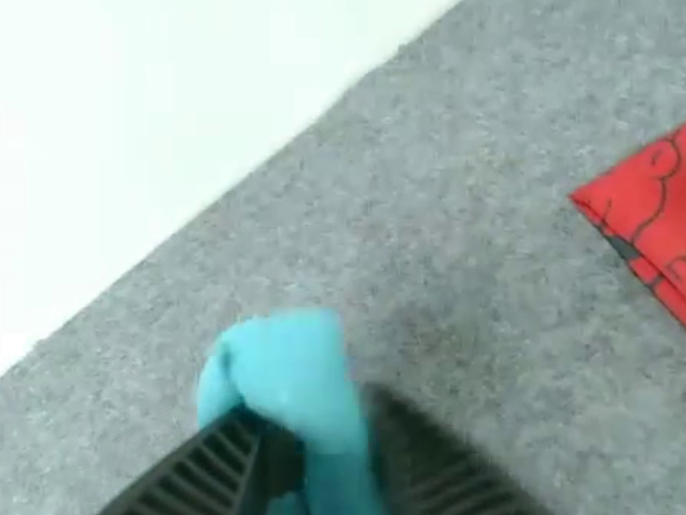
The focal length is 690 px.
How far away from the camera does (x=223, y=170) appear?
0.418 m

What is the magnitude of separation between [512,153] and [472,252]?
0.215 feet

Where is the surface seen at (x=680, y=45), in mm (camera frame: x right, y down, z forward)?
(199, -125, 419)

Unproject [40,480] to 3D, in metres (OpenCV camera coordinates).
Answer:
(-0.167, 0.123, 0.379)

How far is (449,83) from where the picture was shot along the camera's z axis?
0.422 m

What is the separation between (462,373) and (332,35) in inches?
8.98

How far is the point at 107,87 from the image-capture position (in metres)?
0.445

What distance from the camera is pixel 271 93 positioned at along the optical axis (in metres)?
0.433

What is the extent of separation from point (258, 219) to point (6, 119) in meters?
0.178

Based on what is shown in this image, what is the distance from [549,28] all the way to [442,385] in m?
0.229

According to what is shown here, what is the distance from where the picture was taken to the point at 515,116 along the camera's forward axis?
40.9 centimetres

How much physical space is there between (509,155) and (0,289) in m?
0.309

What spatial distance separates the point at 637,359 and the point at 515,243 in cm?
8.5

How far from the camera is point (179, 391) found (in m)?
0.386

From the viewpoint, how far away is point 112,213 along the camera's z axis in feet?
1.368

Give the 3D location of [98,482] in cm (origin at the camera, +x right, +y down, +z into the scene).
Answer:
(-13.6, 12.5, 38.2)

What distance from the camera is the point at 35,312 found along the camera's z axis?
416 mm

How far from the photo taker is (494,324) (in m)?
0.364
